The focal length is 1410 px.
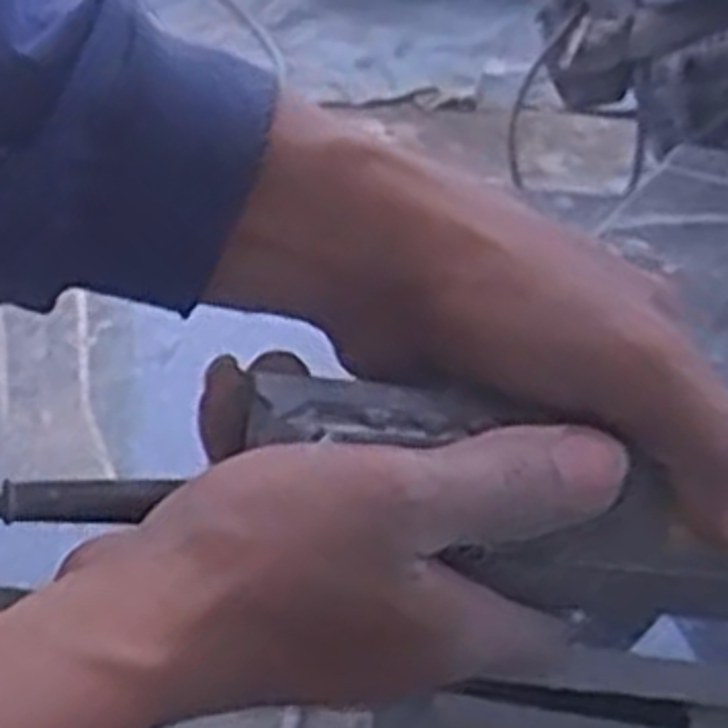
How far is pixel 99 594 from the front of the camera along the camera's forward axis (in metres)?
0.320

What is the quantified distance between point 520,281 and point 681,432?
0.056 meters

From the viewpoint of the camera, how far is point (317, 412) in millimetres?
375

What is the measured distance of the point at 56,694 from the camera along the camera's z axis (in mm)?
302

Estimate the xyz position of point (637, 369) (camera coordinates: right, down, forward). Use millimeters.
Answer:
(67, 2, 368)

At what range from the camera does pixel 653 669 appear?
1.512 feet

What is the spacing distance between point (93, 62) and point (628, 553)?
0.191m

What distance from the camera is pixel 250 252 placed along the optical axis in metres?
0.386

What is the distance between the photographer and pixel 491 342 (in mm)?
377

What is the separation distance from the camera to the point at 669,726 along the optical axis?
0.482 m

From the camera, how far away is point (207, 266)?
379mm

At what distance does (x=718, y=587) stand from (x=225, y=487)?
0.482ft

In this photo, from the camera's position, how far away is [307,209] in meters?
0.382

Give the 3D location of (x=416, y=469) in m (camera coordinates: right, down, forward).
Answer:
(0.012, 0.026, 0.345)

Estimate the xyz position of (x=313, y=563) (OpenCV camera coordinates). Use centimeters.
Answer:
(-1.2, 4.7, 32.9)
